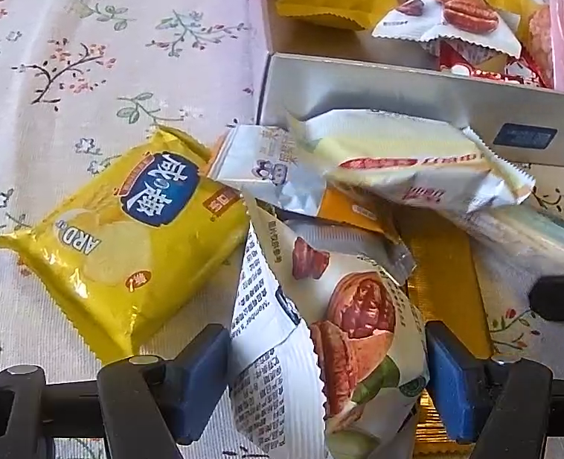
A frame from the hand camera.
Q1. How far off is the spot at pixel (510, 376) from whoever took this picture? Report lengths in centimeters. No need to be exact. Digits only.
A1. 9

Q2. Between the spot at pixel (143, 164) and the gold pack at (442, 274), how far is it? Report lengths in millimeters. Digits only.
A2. 117

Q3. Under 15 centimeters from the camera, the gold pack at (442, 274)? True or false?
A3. false

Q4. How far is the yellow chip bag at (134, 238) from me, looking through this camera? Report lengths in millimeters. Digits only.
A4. 177

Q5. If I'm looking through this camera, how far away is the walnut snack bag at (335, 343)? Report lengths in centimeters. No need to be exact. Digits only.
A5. 12

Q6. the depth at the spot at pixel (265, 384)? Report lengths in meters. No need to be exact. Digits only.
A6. 0.12

